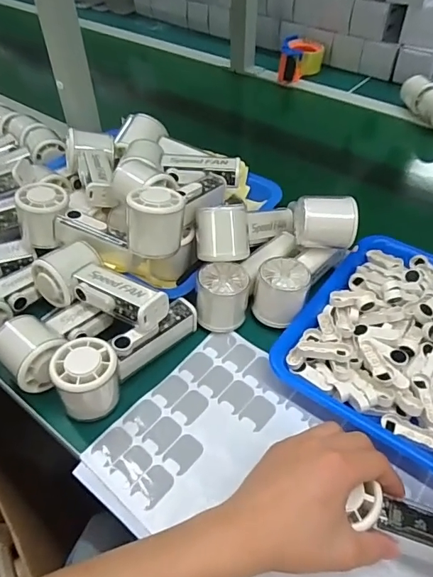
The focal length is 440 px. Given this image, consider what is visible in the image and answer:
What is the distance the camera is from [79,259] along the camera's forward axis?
1.537 feet

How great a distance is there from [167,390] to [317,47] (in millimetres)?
859

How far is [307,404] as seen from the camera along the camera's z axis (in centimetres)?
41.3

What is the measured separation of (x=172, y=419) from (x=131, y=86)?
58.90 inches

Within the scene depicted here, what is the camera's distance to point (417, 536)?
30.7 centimetres

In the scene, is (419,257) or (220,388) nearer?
(220,388)

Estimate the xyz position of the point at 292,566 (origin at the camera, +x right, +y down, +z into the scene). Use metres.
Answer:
(0.047, 0.173, 0.272)

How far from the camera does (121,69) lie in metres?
1.572

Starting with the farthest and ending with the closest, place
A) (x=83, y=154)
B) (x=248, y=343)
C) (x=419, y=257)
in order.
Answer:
(x=83, y=154) → (x=419, y=257) → (x=248, y=343)

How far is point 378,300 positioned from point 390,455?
16.5cm

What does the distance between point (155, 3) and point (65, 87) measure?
29.98 inches

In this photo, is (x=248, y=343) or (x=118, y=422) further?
(x=248, y=343)

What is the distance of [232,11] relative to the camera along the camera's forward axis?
0.949m

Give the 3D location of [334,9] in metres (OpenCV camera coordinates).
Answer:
(0.253, -0.598, 0.938)

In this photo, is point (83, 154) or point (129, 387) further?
point (83, 154)

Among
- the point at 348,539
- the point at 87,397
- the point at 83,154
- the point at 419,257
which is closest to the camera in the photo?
the point at 348,539

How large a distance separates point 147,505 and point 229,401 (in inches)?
4.60

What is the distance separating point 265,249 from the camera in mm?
513

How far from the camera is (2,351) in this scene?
16.43 inches

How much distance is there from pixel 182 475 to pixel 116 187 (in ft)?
1.018

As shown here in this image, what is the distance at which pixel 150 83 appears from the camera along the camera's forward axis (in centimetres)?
157.3

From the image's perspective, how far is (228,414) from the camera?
0.414 meters

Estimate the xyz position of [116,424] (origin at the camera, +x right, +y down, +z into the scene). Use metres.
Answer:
(-0.093, 0.127, 0.408)
